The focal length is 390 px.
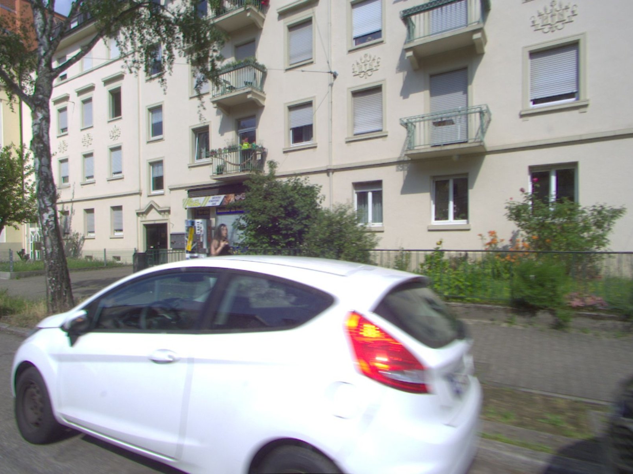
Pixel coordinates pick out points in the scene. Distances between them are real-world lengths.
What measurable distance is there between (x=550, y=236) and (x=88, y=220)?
24439mm

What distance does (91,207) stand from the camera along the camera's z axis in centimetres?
2320

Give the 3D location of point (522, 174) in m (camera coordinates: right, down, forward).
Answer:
(6.01, -1.75, 11.66)

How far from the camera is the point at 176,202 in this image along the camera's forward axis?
63.4 feet

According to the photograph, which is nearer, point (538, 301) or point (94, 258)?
point (538, 301)

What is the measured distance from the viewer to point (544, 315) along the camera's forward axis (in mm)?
6171

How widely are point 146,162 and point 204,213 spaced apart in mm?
5101

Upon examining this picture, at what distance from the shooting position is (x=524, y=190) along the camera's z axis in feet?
33.7

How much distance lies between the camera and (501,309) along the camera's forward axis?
6.51 metres

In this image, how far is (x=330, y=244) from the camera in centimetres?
808

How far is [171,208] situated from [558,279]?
692 inches

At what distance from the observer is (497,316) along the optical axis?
6493 mm

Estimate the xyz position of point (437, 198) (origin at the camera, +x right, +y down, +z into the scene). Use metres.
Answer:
(4.13, -1.27, 13.45)

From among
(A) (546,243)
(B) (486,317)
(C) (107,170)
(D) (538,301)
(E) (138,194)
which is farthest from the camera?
(C) (107,170)

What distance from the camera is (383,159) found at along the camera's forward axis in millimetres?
13801

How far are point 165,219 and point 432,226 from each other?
13.5 meters

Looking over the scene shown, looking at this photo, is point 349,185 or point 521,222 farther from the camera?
point 349,185

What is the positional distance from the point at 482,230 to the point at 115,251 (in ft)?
63.3

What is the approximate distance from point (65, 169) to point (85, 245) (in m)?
5.43

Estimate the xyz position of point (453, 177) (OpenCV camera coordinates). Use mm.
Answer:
(4469, -1876, 12862)

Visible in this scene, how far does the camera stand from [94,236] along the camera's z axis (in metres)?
22.9

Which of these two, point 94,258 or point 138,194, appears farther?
point 138,194

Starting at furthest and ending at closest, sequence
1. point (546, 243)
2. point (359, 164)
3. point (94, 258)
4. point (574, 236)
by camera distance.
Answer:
point (94, 258), point (359, 164), point (546, 243), point (574, 236)
